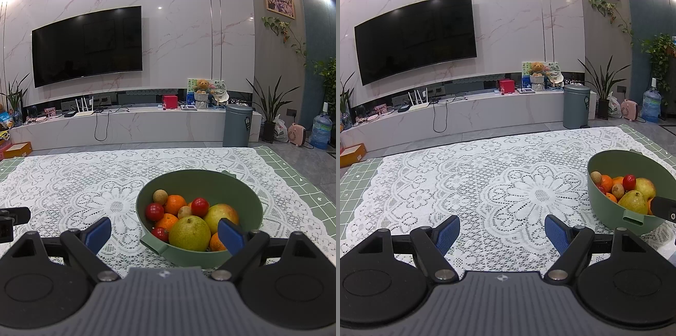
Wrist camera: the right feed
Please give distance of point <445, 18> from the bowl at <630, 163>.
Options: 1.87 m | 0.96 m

1.87 m

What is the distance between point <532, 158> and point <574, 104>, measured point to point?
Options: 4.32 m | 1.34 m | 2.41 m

1.34 m

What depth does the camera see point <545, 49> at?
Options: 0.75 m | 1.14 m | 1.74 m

1.74 m

